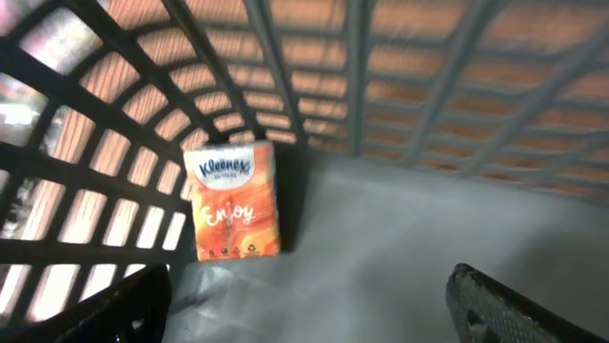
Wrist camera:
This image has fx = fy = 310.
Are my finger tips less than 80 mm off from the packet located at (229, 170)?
Nope.

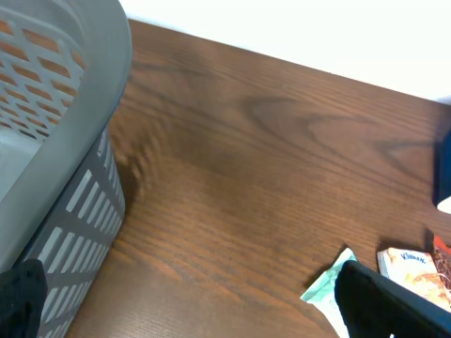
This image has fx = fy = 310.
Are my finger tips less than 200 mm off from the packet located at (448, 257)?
Nope.

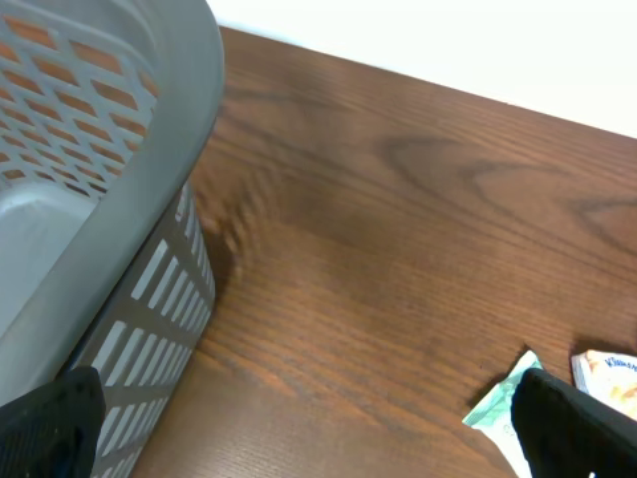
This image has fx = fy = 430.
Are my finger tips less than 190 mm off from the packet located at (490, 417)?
Nope.

